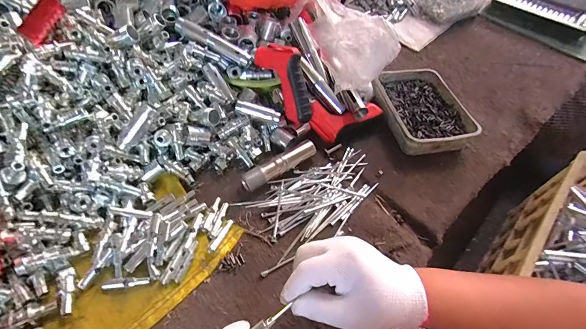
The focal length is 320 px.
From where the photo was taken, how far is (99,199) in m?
0.420

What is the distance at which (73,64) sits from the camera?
0.437 metres

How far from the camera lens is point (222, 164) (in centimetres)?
48.0

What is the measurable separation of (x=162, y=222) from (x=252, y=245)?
0.117m

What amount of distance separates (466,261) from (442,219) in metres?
0.552

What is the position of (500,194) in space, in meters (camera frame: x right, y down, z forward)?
(0.762, 0.108, 1.201)

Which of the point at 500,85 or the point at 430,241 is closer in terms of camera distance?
the point at 430,241

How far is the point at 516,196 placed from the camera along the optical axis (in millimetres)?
1183

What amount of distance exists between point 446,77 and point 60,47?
75.5cm

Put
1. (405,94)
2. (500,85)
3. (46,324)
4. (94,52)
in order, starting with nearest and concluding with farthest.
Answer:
(46,324) → (94,52) → (405,94) → (500,85)

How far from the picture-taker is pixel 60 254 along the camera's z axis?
1.228 feet

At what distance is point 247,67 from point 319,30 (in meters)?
0.168

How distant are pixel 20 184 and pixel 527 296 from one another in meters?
0.574

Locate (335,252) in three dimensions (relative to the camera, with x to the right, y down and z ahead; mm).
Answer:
(37, 78, 287)

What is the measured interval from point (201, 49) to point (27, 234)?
34.9cm

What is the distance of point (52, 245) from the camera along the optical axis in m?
0.385

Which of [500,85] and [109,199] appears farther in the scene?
[500,85]

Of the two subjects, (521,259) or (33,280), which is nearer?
(33,280)

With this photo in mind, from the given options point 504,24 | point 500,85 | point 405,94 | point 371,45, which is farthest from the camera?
point 504,24

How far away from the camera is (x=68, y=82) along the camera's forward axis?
1.418ft

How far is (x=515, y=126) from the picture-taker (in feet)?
2.020

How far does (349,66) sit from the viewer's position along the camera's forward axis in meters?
0.531

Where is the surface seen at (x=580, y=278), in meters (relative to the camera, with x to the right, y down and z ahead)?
(0.527, 0.209, 0.608)
